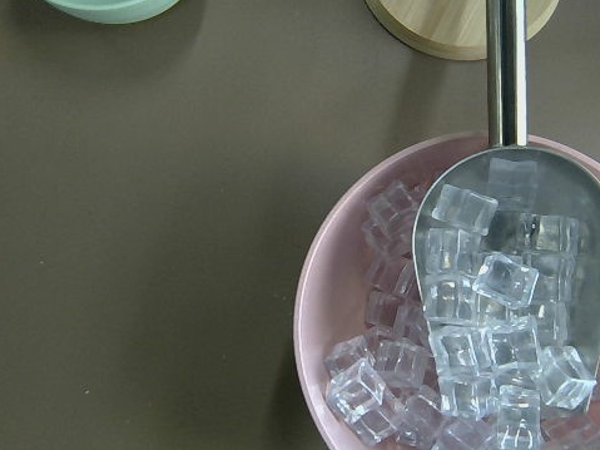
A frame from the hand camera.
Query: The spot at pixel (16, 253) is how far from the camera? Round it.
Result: The spot at pixel (16, 253) sits about 0.39 m away.
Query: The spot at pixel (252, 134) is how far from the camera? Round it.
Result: The spot at pixel (252, 134) sits about 0.40 m away.
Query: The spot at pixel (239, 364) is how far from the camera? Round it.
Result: The spot at pixel (239, 364) sits about 0.37 m away.
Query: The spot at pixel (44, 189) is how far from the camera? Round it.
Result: The spot at pixel (44, 189) sits about 0.40 m away.
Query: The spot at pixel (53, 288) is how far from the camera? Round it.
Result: The spot at pixel (53, 288) sits about 0.39 m away.
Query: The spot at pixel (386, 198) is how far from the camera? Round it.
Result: The spot at pixel (386, 198) sits about 0.32 m away.
